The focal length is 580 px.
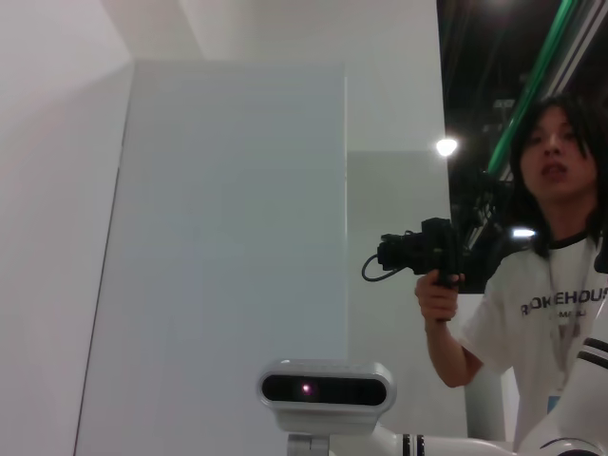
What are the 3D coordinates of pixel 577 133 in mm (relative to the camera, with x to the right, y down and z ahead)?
(488, -171, 1022)

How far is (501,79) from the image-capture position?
197.03 inches

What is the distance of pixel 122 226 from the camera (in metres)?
0.98

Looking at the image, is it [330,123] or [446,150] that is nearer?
[330,123]

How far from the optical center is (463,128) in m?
5.75

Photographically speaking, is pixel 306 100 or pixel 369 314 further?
pixel 369 314

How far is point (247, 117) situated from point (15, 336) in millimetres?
540

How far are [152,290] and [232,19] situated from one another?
1436 mm

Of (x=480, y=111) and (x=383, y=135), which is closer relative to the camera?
(x=383, y=135)

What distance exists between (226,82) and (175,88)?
0.316 ft

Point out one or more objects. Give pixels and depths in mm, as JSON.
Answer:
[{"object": "person", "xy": [546, 275], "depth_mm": 1052}]

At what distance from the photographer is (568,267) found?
3.371 ft

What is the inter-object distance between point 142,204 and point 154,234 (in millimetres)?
61

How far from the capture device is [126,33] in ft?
3.66

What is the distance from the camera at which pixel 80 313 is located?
872mm

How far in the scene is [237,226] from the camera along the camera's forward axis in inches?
38.10

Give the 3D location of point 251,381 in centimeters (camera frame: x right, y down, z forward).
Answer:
(-7.0, 22.5, 86.6)

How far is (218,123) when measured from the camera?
1.05 metres
